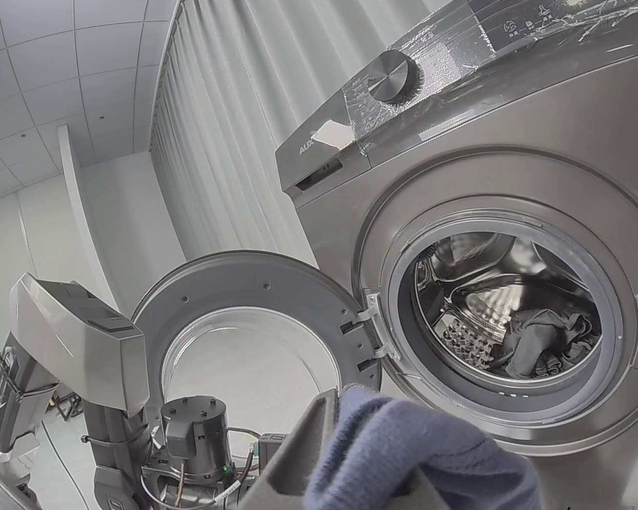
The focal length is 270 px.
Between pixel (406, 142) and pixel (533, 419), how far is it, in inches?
Somewhere around 16.3 inches.

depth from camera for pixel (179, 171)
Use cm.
317.3 centimeters.

